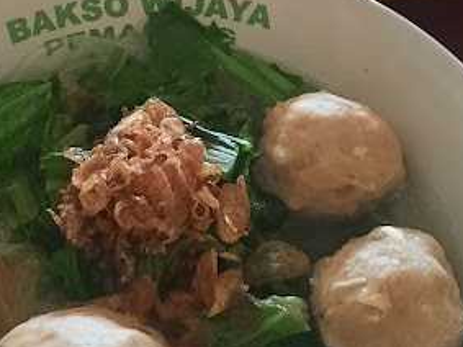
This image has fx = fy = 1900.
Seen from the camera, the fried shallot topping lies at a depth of 45.0 centimeters.
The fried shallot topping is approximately 3.9 centimeters in width.
